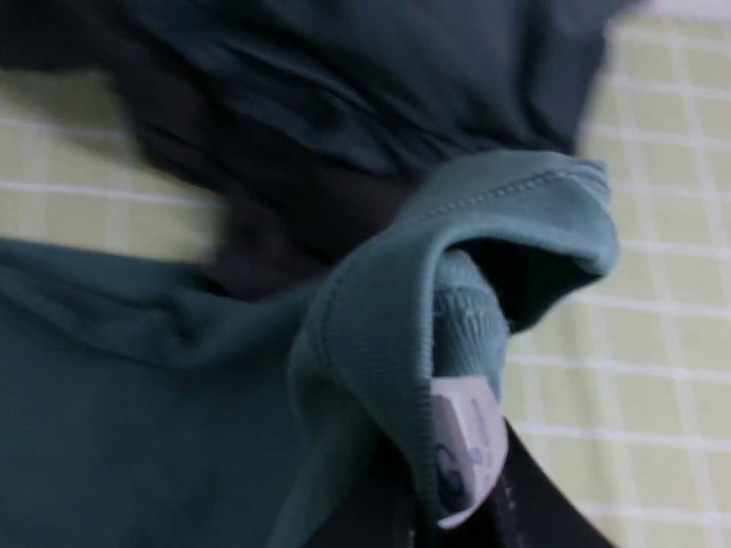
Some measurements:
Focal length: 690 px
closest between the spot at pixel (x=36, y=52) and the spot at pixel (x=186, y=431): The spot at pixel (x=186, y=431).
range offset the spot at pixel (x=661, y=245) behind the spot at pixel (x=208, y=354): 85 mm.
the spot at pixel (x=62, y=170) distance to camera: 416 mm.
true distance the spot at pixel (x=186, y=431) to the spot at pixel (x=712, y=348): 311 mm.
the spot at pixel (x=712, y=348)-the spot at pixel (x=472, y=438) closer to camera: The spot at pixel (x=472, y=438).
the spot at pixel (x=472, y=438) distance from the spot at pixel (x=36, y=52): 409 mm.
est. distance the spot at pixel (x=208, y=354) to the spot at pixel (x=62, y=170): 150 mm.
